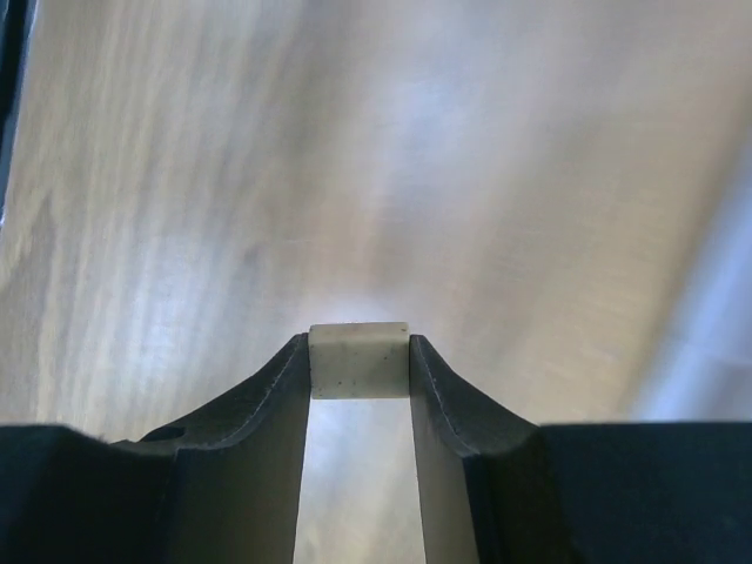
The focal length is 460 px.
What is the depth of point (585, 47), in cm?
21.3
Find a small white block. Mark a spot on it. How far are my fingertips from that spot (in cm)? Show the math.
Where the fingertips would meet: pixel (360, 345), depth ~ 14.9 cm
Small white block: pixel (360, 362), depth ~ 13.9 cm
Forward = object depth - fingertip depth = 13.9 - 14.9 = -1.0 cm
Right of the fingertips ~ 0.0 cm
Down from the fingertips ~ 0.4 cm
Straight-line distance = sqrt(forward**2 + right**2 + down**2) = sqrt((-1.0)**2 + 0.0**2 + 0.4**2) = 1.1 cm
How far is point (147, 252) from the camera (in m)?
0.217
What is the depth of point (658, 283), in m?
0.247
